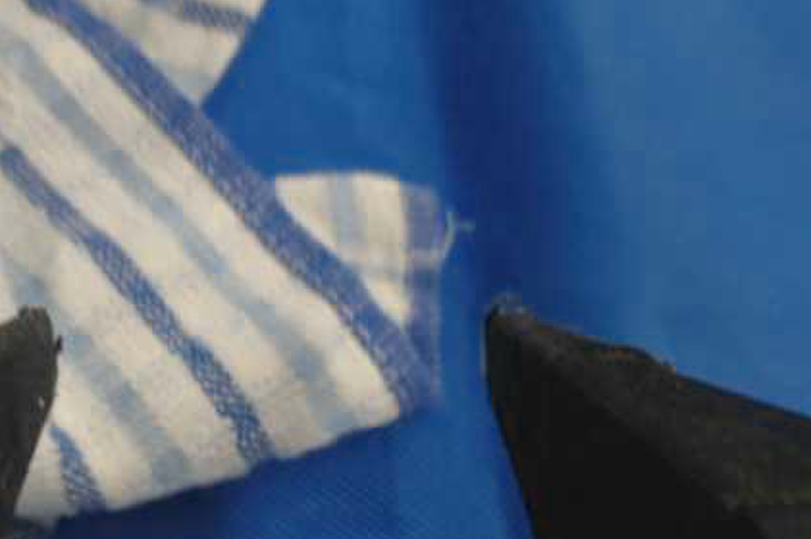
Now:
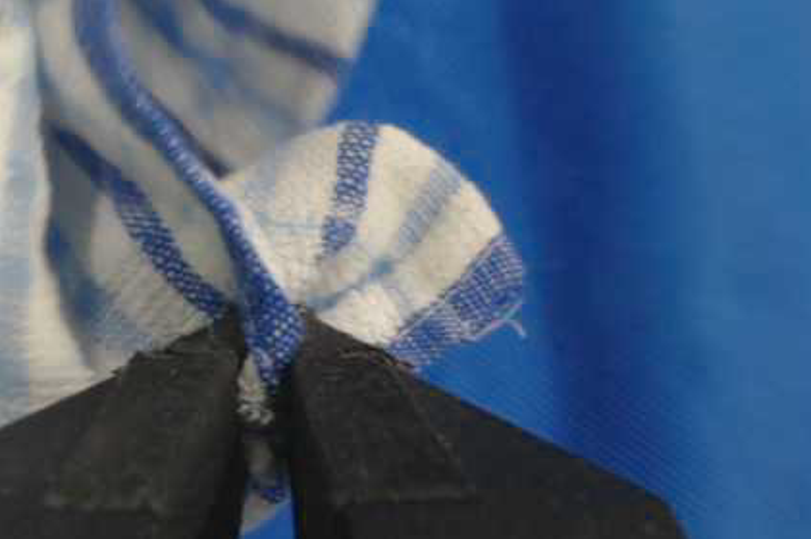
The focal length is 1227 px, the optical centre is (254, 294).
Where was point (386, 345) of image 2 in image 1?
moved
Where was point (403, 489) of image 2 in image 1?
on the gripper
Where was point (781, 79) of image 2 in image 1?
[703, 119]
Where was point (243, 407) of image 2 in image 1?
moved
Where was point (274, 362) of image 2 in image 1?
moved
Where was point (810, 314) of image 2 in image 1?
[738, 342]
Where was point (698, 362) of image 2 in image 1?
hidden
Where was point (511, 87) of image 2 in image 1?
[445, 130]
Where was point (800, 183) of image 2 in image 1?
[724, 217]
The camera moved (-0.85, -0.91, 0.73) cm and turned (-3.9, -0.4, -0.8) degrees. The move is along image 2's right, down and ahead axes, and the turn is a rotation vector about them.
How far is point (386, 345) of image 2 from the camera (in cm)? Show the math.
Match in image 1: it moved, so can't triangulate
Depth ≈ 14.3 cm
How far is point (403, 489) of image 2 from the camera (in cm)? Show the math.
Match in image 1: it moves with the camera, so can't triangulate
Depth ≈ 9.6 cm
